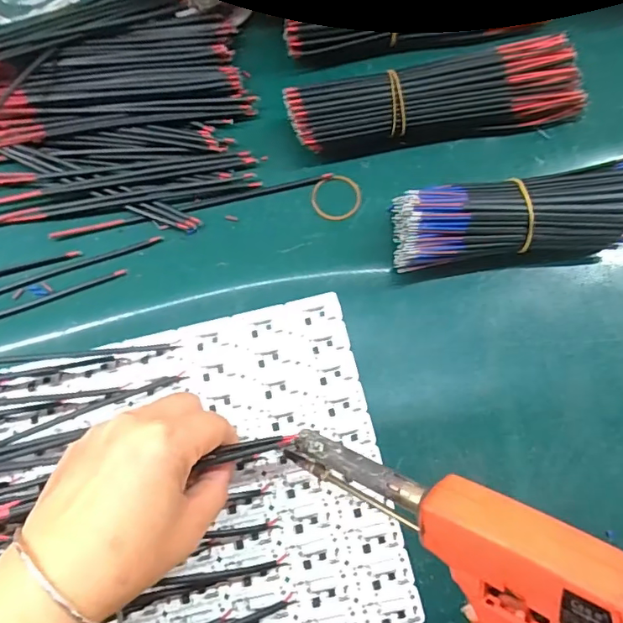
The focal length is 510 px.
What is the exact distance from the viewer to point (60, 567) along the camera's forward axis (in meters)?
0.203

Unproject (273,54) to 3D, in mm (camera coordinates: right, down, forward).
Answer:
(-28, -190, 380)

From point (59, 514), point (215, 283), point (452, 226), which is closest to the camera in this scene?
point (59, 514)

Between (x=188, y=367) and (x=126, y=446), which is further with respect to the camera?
(x=188, y=367)

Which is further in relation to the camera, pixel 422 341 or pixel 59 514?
pixel 422 341

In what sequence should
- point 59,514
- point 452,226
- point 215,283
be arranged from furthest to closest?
point 215,283
point 452,226
point 59,514

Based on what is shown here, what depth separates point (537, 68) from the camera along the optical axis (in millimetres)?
335

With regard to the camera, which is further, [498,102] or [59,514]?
[498,102]

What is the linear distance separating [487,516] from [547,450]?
0.428 ft

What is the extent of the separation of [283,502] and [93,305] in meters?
0.173

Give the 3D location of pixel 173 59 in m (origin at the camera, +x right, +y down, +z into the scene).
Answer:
(-0.098, -0.179, 0.364)

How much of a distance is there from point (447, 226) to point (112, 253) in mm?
217

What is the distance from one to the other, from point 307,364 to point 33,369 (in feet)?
0.562

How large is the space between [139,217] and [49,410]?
0.137m

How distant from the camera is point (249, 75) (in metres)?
0.371

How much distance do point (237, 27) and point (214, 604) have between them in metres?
0.385

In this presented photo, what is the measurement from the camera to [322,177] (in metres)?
0.357

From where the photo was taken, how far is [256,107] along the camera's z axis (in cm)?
36.3

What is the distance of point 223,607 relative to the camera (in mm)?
288

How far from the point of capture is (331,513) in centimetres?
30.2

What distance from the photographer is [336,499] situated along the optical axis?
304 millimetres

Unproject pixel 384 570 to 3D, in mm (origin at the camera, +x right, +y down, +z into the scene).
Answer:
(42, 148, 293)

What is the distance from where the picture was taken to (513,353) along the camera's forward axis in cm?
32.3
